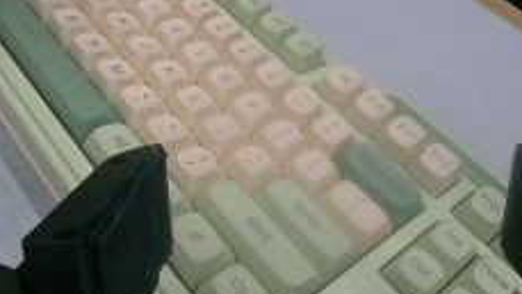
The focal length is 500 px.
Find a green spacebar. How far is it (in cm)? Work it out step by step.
Pixel: (64, 87)
Edge pixels: (16, 62), (50, 36)
Size in the image = sqrt((50 - 16)**2 + (62 - 36)**2) = 43 px
Real size ~ 1.7 cm
Distance = focal length * real size / size in the image = 500 * 1.7 / 43 = 19.8 cm
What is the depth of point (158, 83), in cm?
20.4
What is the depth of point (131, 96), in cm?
19.1
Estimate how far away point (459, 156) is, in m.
0.225
